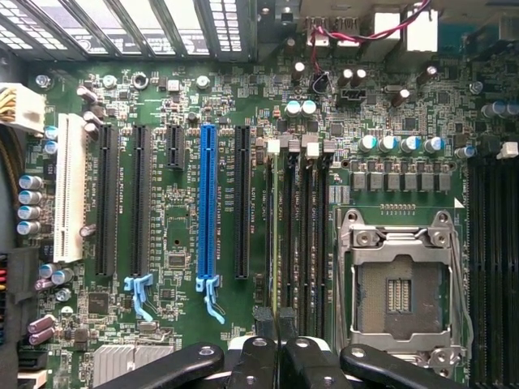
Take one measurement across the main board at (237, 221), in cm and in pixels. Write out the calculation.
Actual span ≈ 26.8 cm
Edges: (30, 225), (467, 218)
Span in pixels = √((467 - 30)² + (225 - 218)²) = 437 px
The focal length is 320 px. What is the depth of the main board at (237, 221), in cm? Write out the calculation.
Distance from the camera = focal length × actual span / span in pixels = 320 × 26.8 / 437 = 19.6 cm
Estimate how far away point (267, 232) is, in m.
0.194
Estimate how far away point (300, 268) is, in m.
0.193
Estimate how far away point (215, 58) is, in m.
0.196
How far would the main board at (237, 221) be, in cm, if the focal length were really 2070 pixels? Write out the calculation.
Distance from the camera = focal length × actual span / span in pixels = 2070 × 26.8 / 437 = 126.9 cm
